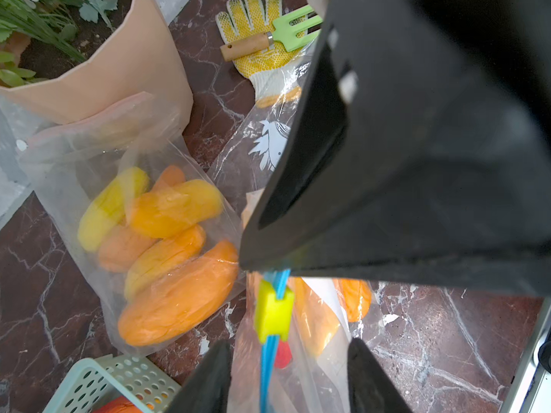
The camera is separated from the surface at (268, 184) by 3 inches.
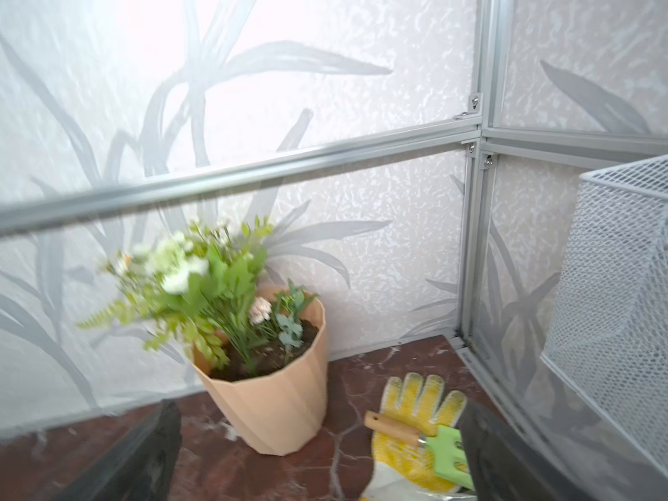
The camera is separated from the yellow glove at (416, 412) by 18 inches.
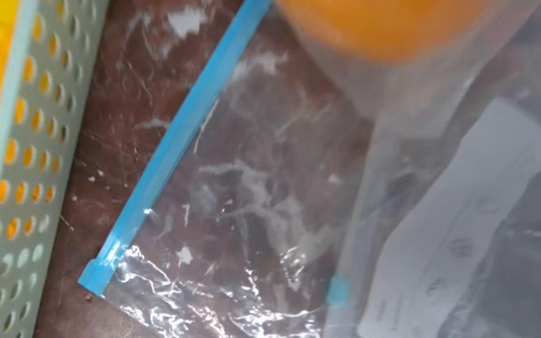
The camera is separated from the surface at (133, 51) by 8 inches.
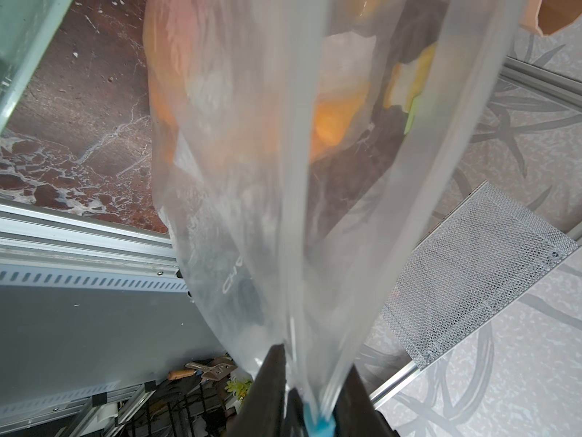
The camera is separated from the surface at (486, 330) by 20 inches.
